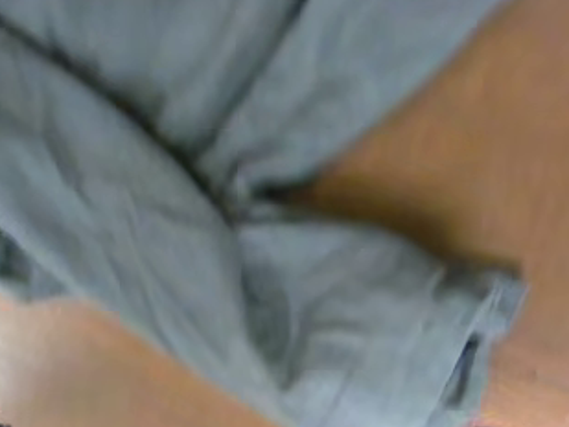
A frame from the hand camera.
**Question:** Tell me if the surface at (350, 271) is nearer to the camera than 20 in.
**Answer:** Yes

**Question:** Estimate the camera's range to the surface at (529, 127). Answer in inches. Just the number.
**Answer:** 16.0

**Question:** I want to know how far the surface at (166, 422) is from the camera. Answer in inches. Just the number.
**Answer:** 16.5

**Question:** Can you measure the surface at (428, 126) to the surface at (166, 422)? Answer in inches. Just the number.
**Answer:** 10.9

**Question:** Depth ordering question: the surface at (129, 260) in front of the surface at (70, 299) relative to the camera?
**Answer:** Yes

